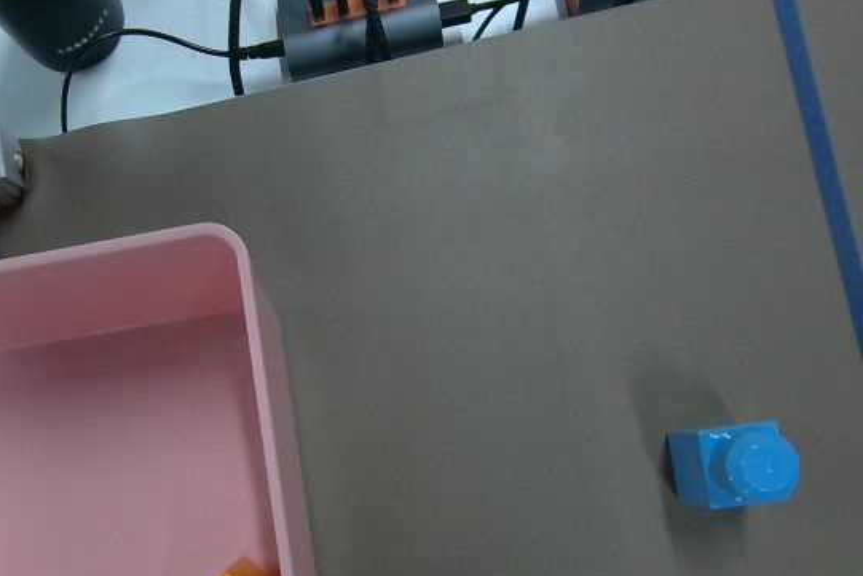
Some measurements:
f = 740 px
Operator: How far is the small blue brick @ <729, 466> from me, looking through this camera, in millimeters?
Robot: approximately 278 mm
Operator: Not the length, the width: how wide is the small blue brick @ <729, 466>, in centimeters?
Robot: approximately 3.1 cm
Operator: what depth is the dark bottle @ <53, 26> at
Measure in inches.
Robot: approximately 17.3 in
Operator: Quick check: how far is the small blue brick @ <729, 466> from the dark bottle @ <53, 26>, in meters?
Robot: approximately 0.435 m
